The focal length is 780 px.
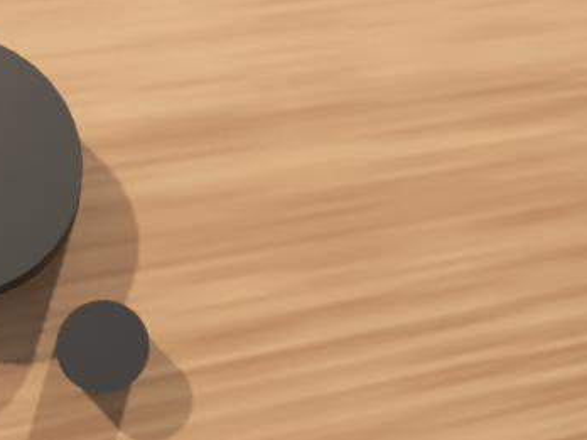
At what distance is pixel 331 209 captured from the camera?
19.3cm

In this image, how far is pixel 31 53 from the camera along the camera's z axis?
17.7 cm

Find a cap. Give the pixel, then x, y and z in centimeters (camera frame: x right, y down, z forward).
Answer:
(102,346), at (-3.9, 2.5, 15.4)

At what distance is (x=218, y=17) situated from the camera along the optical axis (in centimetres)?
19.2

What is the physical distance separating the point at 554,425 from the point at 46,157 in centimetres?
14.0

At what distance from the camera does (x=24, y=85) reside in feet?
0.509

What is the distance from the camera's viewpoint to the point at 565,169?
8.40 inches

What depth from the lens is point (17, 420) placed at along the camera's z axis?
6.48 inches

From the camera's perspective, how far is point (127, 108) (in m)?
0.182

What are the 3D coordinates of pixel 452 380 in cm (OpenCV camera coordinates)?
(3.9, 4.0, 19.6)

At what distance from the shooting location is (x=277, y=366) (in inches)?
7.22

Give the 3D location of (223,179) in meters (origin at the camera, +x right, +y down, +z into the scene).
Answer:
(-0.017, -0.010, 0.186)
